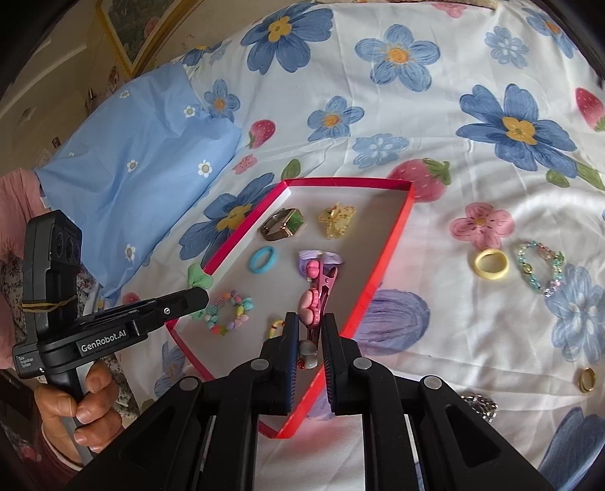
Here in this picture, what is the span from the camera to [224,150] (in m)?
0.62

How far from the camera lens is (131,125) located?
0.54m

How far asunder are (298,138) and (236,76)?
12.01 inches

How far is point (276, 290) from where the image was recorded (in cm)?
25.5

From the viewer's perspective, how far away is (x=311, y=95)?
0.48 metres

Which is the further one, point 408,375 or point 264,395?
point 408,375

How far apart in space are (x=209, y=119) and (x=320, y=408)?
851 mm

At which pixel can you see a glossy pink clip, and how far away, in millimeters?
(314,298), 121 millimeters

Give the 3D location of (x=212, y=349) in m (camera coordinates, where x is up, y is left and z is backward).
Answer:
(-0.103, 0.107, -0.234)

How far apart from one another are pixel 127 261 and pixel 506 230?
75.2 cm

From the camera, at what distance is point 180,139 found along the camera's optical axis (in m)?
0.62

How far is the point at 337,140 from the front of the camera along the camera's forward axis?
44.7 centimetres

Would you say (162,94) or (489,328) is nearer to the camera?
(489,328)

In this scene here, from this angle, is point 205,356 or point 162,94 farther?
point 162,94

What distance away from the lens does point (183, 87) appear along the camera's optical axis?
23.29 inches

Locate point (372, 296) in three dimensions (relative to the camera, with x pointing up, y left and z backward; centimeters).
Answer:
(-3.3, -5.7, -19.6)

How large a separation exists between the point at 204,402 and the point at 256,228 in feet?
0.98

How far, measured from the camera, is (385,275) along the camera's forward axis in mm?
216
